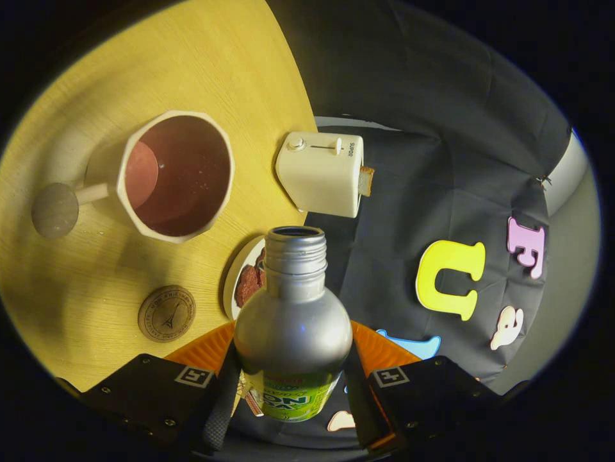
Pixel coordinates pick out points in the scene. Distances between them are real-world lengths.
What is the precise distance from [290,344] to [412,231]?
72.6 cm

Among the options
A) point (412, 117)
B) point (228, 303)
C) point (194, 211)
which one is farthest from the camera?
point (412, 117)

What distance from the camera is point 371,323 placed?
1.991ft

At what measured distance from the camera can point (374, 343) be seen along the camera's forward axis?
100mm

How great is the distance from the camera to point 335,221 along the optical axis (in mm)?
737

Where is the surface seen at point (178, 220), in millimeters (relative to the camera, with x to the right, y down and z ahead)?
(-89, -9, 126)

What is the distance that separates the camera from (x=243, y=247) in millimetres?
339

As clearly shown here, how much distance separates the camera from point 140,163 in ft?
0.439

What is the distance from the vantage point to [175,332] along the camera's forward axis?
0.684ft

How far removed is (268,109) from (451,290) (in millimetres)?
828

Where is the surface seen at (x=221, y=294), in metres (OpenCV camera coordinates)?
(-0.138, 0.118, 0.305)

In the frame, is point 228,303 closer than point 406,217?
Yes

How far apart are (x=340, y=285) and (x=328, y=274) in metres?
0.060

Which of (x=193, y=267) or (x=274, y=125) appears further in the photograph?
(x=274, y=125)

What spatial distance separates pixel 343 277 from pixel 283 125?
54.0 centimetres

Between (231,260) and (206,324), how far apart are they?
12.8 centimetres

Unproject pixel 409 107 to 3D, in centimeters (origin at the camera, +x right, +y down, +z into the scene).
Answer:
(46.5, -63.7, 70.0)

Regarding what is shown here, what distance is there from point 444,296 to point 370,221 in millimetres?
420

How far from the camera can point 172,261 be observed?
21.1 cm

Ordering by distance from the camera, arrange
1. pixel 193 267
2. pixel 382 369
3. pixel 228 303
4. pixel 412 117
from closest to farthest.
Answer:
1. pixel 382 369
2. pixel 193 267
3. pixel 228 303
4. pixel 412 117

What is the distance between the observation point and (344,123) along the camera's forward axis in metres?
0.957

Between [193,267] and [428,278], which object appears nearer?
[193,267]

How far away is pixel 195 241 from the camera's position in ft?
0.800
